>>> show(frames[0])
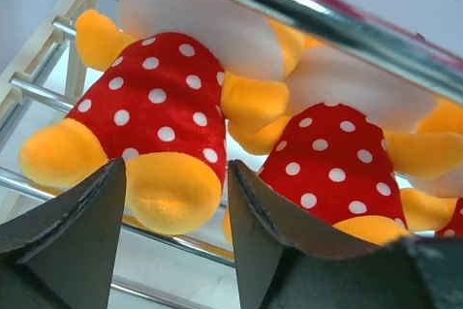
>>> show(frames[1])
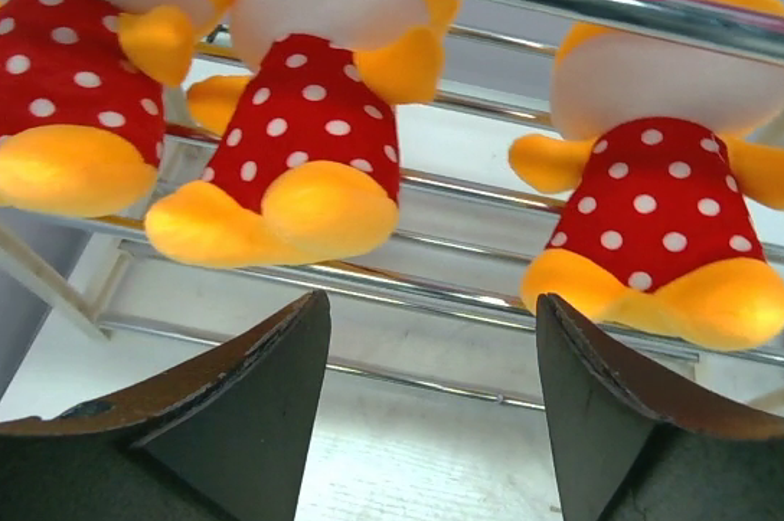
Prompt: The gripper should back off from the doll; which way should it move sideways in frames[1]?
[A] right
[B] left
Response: [A]

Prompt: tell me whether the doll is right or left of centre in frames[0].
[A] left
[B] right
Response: [B]

